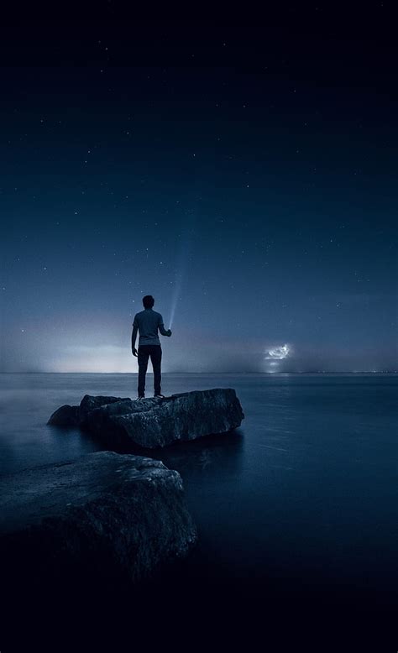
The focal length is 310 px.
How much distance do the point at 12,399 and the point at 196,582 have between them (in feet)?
65.8

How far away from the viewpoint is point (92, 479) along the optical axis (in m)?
3.01

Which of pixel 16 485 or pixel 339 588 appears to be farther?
pixel 16 485

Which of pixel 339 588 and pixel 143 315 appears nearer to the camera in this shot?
pixel 339 588

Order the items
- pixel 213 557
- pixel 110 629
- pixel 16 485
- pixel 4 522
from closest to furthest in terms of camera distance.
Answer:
pixel 110 629 < pixel 4 522 < pixel 213 557 < pixel 16 485

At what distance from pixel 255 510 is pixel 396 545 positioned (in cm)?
135

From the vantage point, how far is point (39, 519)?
7.20 ft

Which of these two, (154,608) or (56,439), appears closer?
(154,608)

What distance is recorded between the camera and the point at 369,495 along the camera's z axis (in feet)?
13.0

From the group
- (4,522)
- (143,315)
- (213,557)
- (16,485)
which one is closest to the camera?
(4,522)

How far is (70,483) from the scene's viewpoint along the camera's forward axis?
2.98 meters

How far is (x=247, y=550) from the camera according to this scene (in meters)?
2.73

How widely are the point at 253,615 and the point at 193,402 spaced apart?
4.97 m

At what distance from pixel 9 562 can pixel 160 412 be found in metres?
4.53

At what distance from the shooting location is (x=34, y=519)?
7.25ft

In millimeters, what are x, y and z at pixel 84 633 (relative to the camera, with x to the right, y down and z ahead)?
(-661, 1769, 1796)

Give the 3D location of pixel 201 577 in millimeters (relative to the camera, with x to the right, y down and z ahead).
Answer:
(16, 1889, 2340)

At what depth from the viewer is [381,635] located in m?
1.89

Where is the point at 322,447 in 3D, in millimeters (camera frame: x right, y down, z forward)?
(2658, 2603, 6684)

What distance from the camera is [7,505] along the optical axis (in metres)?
2.54

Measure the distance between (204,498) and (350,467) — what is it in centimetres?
286

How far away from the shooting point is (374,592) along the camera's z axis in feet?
7.29

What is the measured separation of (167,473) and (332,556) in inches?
61.7
